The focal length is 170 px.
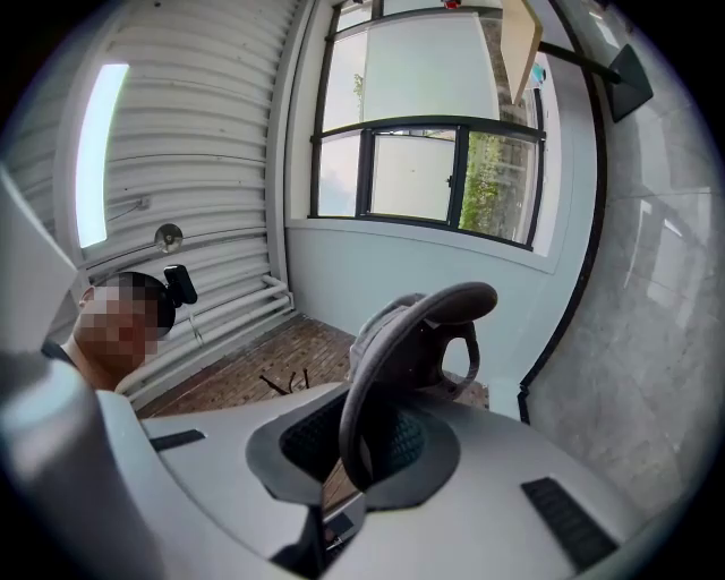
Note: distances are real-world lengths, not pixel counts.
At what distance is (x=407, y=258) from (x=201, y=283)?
6.118 ft

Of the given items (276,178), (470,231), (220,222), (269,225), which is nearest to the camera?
(470,231)

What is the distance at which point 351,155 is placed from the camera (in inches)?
55.99

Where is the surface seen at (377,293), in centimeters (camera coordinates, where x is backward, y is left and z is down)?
(-148.4, -15.2, -2.2)

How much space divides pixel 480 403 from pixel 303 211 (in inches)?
99.26

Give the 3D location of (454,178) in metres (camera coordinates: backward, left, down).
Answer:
(-1.088, -0.740, -0.927)

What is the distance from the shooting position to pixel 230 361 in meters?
1.28

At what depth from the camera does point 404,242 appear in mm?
1224

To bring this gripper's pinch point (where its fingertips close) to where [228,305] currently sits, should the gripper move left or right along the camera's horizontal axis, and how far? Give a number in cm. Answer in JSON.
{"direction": "left", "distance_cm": 114.4}

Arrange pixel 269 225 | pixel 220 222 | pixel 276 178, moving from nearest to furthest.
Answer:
pixel 220 222
pixel 276 178
pixel 269 225

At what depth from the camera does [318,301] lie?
1.90 meters

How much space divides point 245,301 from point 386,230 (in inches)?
54.20

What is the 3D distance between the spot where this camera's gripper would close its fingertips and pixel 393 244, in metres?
1.27

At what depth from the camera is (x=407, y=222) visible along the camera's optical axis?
1324 mm

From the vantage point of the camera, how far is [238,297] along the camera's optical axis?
5.423 feet

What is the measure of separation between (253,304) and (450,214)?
2.00 meters

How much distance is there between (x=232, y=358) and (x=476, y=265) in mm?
2136

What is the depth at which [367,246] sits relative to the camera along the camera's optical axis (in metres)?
1.38

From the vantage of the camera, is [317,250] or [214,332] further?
[317,250]

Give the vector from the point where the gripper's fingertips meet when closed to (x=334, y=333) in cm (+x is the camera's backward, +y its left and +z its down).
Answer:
(-170.0, 26.7, 34.5)

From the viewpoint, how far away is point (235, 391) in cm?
104.0

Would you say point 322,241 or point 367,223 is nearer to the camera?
point 367,223

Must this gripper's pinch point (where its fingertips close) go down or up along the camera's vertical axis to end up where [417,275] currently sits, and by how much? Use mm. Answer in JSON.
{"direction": "up", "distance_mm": 210}

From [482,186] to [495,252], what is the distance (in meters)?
0.58

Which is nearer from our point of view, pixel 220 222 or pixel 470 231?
pixel 470 231

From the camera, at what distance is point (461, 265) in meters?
1.08

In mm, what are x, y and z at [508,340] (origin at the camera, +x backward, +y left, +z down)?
(-1044, -1121, 333)
